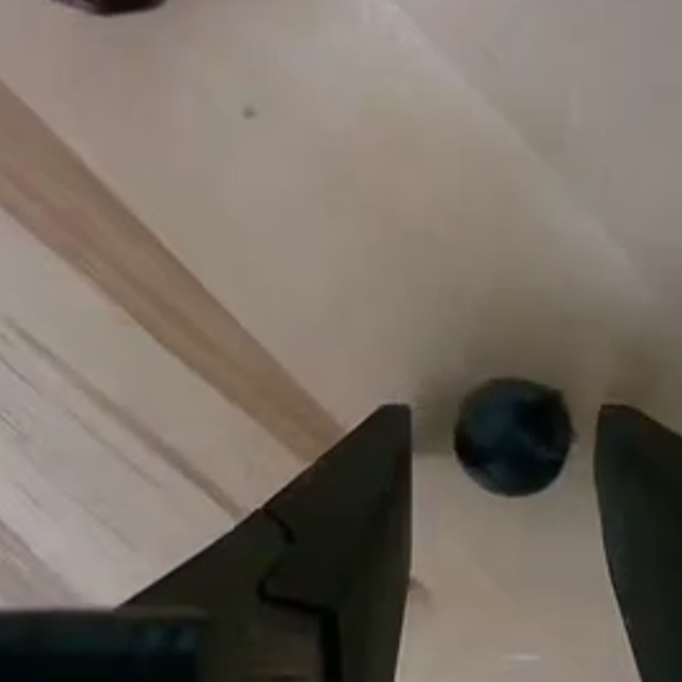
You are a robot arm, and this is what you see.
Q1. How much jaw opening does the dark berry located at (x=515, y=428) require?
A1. Roughly 16 mm

